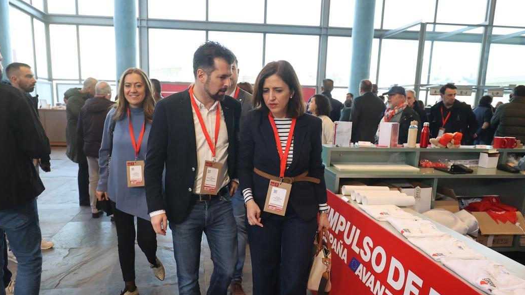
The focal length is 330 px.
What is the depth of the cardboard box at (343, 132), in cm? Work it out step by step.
Edges: (342, 121), (342, 147)
Physical span ≈ 22.3 cm
Apparent span = 147 - 121 = 26 px
Distance from the camera = focal length · physical span / apparent span = 330 · 22.3 / 26 = 283.0 cm
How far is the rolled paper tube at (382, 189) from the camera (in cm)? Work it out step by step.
Edges: (349, 194), (389, 190)
Physical span ≈ 28.7 cm
Apparent span = √((389 - 349)² + (194 - 190)²) = 40 px
Distance from the camera = focal length · physical span / apparent span = 330 · 28.7 / 40 = 236.8 cm
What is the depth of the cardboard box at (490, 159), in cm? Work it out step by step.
Edges: (478, 160), (498, 160)
Physical span ≈ 18.1 cm
Apparent span = 498 - 478 = 20 px
Distance from the camera = focal length · physical span / apparent span = 330 · 18.1 / 20 = 298.7 cm
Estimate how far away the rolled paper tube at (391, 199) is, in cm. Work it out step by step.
Edges: (361, 196), (415, 199)
Physical span ≈ 37.7 cm
Apparent span = √((415 - 361)² + (199 - 196)²) = 54 px
Distance from the camera = focal length · physical span / apparent span = 330 · 37.7 / 54 = 230.4 cm
